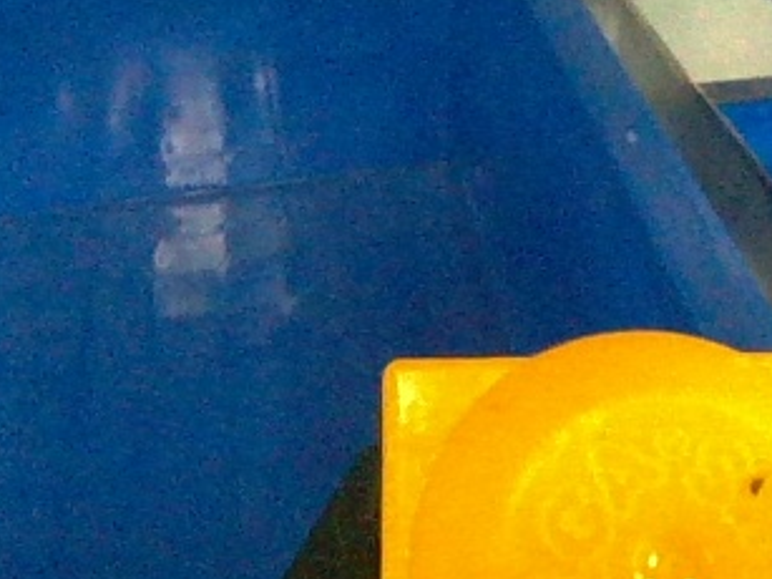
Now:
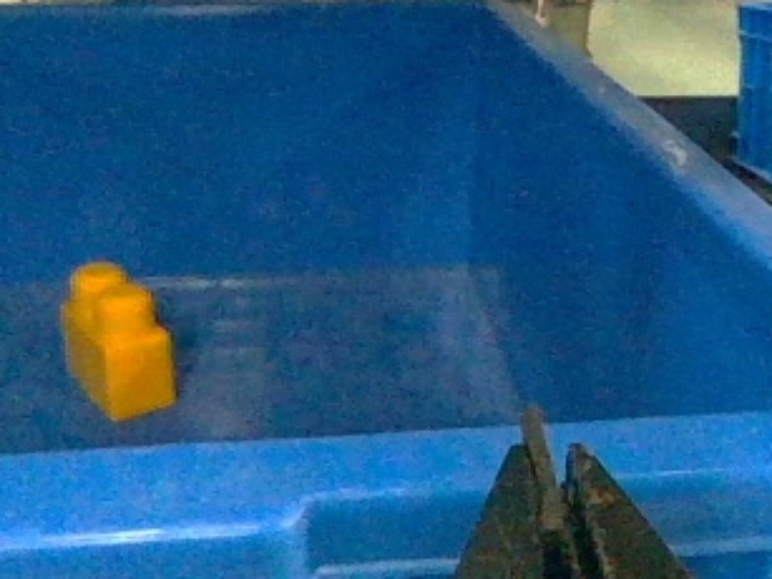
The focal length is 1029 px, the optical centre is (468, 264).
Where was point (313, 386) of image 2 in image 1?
[283, 372]
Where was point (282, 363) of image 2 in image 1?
[245, 338]
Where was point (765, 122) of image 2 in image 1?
out of view
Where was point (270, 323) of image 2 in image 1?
[224, 271]
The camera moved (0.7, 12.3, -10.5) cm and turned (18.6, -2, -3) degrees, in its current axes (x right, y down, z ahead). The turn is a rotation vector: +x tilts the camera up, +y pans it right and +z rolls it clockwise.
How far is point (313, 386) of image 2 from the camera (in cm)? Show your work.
In image 1: (283, 372)
Lens distortion: small
Without the rotation = (283, 372) rotated by (-18.6, 2, 3) degrees = (290, 723)
Disparity in y = 723 - 386 = 337 px
Pixels from centre = 723 - 264 = 459 px
Depth = (focal length × move down - pixels from centre × move ahead) / disparity = (1029 × 12.3 - 459 × (-10.5)) / 337 = (12656.7 - (-4819.5)) / 337 = 17476.2 / 337 = 51.9 cm
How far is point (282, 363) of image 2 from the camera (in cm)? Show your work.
In image 1: (245, 338)
Lens distortion: small
Without the rotation = (245, 338) rotated by (-18.6, 2, 3) degrees = (254, 680)
Disparity in y = 680 - 363 = 317 px
Pixels from centre = 680 - 264 = 416 px
Depth = (focal length × move down - pixels from centre × move ahead) / disparity = (1029 × 12.3 - 416 × (-10.5)) / 317 = (12656.7 - (-4368)) / 317 = 17024.7 / 317 = 53.7 cm
